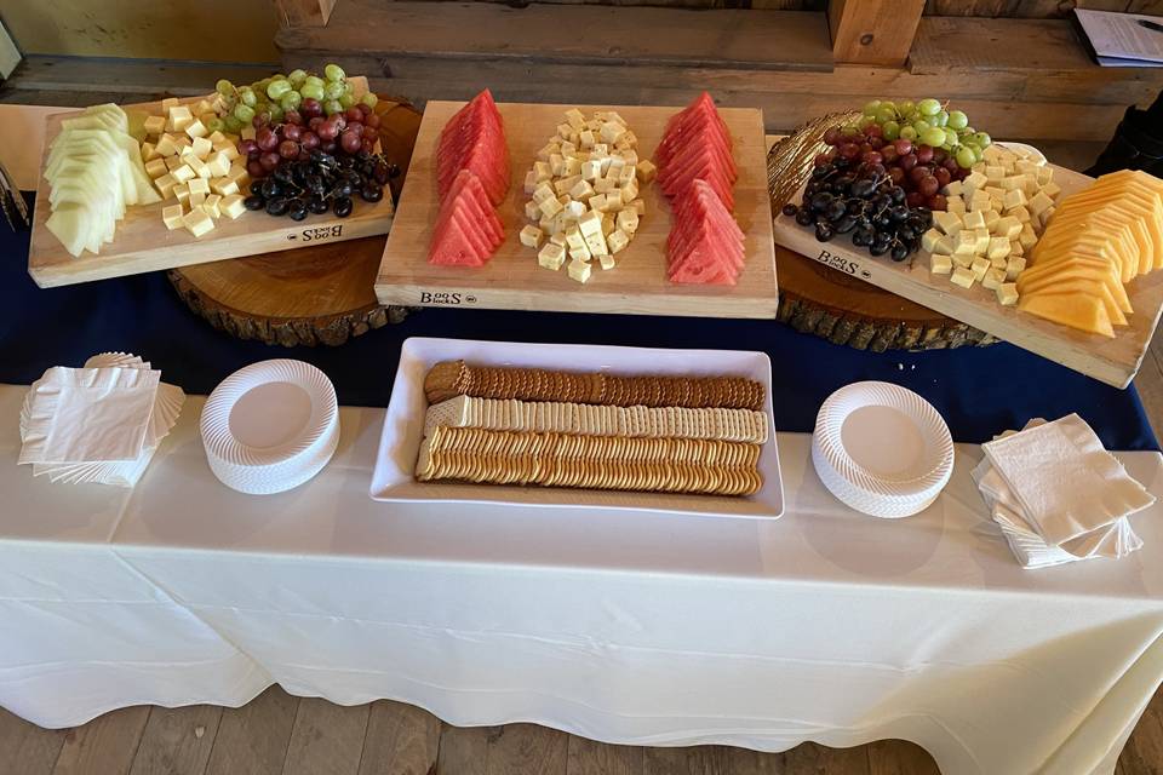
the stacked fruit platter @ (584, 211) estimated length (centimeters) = 45
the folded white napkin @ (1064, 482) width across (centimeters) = 12
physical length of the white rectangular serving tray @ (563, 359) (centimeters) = 43
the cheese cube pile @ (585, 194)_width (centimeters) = 15
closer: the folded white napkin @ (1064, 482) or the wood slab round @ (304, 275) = folded white napkin
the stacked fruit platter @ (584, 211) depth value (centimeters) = 131
